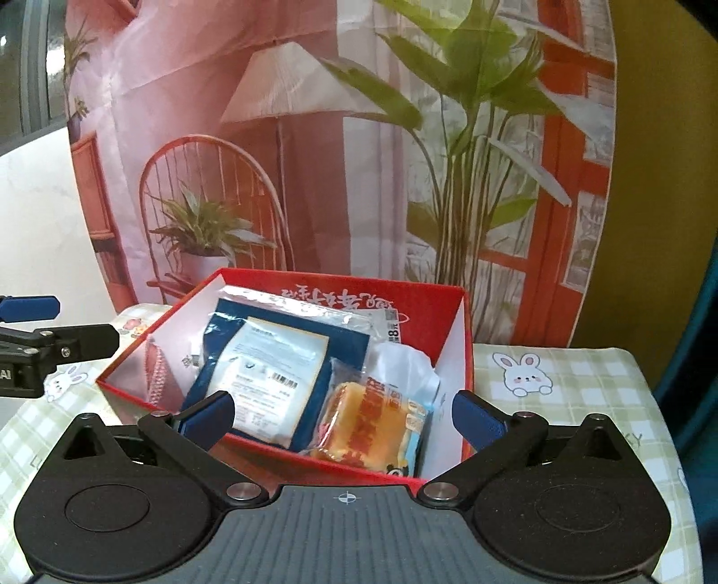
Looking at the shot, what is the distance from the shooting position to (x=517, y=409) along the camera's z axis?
13.83 inches

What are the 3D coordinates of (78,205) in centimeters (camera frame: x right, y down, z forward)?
(-88.2, -36.0, 81.9)

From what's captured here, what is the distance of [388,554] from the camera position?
4.1cm

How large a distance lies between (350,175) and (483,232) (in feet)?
0.707

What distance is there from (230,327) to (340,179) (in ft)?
0.956

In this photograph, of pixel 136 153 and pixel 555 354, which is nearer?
pixel 555 354

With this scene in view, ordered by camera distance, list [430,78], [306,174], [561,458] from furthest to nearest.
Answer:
[306,174] > [430,78] > [561,458]

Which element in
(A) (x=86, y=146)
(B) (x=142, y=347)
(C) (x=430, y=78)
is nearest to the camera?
(B) (x=142, y=347)

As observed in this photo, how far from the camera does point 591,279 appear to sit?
1.344 ft

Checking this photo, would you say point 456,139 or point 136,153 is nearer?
point 456,139

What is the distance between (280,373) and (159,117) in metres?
0.604

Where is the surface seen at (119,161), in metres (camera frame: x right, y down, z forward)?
(-0.544, -0.373, 0.623)

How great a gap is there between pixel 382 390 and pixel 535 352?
30.2 cm

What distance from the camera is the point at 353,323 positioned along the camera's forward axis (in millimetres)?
337

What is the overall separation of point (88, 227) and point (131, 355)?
84.0 centimetres

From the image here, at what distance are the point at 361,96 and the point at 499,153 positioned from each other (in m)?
0.209

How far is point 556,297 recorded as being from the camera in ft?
1.467

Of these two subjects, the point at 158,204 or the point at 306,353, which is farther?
the point at 158,204

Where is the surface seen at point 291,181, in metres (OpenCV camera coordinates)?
(-0.084, -0.217, 0.518)

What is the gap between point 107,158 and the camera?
63.1 cm

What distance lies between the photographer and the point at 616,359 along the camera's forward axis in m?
0.391

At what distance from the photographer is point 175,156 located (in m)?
0.566

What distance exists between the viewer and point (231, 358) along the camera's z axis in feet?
0.997
